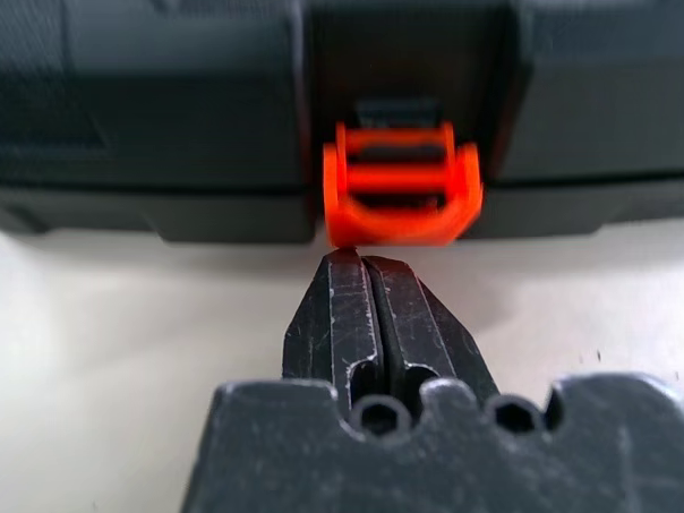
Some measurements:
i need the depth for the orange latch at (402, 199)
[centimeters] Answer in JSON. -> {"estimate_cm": 8.0}
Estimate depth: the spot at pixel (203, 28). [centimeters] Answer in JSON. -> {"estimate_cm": 6.4}
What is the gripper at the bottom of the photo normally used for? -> It is normally used for grasping and holding objects.
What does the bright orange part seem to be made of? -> It seems to be made of plastic.
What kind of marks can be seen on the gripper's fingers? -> Light scratches and scuffs
